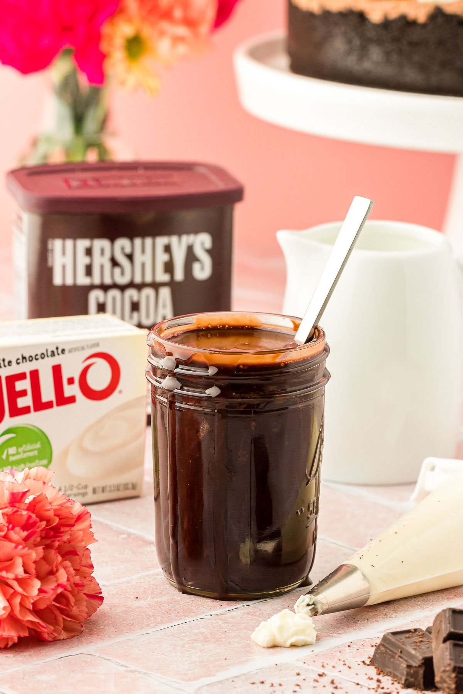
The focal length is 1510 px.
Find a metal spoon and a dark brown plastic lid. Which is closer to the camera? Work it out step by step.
Metal spoon: at (335, 267), depth ≈ 60.3 cm
Dark brown plastic lid: at (121, 187), depth ≈ 78.4 cm
Depths: 60.3 < 78.4
Closer: metal spoon
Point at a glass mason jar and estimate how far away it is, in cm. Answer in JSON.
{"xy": [236, 452], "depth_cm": 59.4}
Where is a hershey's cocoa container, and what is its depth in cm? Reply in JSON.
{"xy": [124, 239], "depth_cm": 76.3}
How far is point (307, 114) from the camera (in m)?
0.796
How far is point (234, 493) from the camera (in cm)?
59.8
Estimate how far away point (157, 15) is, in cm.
90.5
